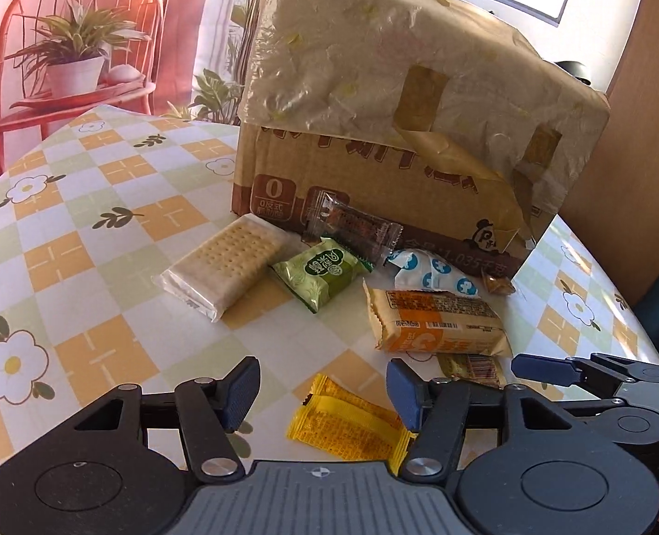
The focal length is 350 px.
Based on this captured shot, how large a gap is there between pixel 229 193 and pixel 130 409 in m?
0.28

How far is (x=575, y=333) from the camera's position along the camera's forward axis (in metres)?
0.30

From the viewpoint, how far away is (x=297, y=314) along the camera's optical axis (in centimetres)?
23.7

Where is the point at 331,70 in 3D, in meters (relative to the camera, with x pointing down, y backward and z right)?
(-0.132, -0.207, 0.002)

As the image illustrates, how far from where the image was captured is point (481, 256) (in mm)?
306

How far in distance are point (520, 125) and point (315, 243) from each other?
19.5 cm

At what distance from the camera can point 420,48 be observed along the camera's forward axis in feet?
0.62

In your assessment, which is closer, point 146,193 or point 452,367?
point 452,367

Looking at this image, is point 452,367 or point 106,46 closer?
point 452,367

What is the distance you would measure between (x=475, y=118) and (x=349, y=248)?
14.7cm

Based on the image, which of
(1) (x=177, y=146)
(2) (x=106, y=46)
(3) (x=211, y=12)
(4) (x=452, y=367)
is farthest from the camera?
(3) (x=211, y=12)

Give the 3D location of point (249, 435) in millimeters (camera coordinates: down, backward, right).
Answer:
(89, -166, -42)

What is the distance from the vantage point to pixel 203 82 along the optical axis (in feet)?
2.63

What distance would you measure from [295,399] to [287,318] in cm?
6.0

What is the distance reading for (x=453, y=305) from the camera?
234 mm

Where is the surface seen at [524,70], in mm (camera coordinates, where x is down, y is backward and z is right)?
(-138, -185, 135)

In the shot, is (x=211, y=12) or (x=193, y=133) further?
(x=211, y=12)

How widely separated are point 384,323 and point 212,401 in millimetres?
139

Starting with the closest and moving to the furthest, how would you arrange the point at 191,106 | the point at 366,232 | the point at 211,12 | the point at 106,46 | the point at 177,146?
the point at 366,232
the point at 177,146
the point at 106,46
the point at 211,12
the point at 191,106

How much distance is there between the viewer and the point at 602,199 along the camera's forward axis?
0.52 metres

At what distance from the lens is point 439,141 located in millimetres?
209

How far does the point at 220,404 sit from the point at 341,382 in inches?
5.03

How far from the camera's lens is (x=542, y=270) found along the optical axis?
1.236 feet
